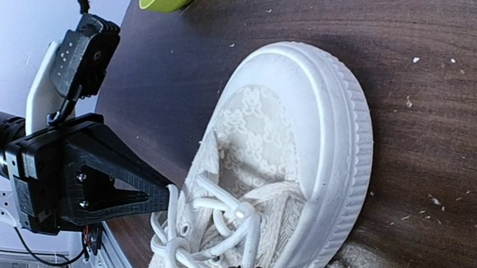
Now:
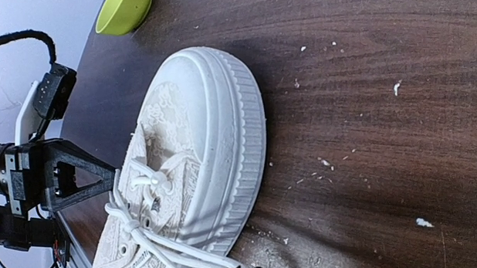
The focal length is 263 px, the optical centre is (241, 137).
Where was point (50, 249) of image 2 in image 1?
[79, 233]
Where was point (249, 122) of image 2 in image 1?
[362, 148]
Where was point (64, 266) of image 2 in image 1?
[94, 254]
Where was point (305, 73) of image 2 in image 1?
[419, 91]
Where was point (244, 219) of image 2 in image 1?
[334, 253]
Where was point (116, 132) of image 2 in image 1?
[164, 122]
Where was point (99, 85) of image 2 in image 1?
[140, 65]
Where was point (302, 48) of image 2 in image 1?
[415, 59]
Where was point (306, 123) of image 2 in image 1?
[419, 152]
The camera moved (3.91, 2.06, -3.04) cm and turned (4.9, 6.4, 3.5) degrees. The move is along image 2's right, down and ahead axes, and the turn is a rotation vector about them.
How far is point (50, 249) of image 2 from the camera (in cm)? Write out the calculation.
Same point in image 1: (79, 233)
Lens distortion: too large to triangulate
Depth by eye ≈ 50.0 cm
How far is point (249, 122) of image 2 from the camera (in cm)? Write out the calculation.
Same point in image 1: (362, 148)
Lens distortion: too large to triangulate
Depth by eye ≈ 14.9 cm
